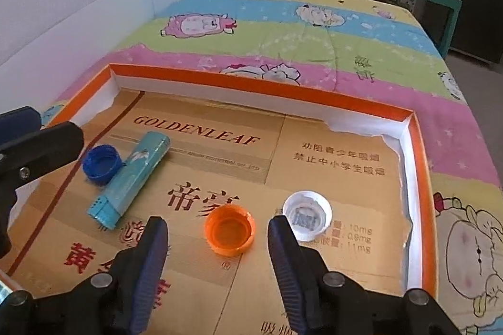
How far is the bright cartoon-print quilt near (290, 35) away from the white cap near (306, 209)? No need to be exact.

29 centimeters

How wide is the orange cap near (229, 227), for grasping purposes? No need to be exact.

3 centimeters

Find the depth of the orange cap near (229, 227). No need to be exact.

18 centimeters

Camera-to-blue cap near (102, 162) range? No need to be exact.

21 centimeters

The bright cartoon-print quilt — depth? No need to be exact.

39 centimeters

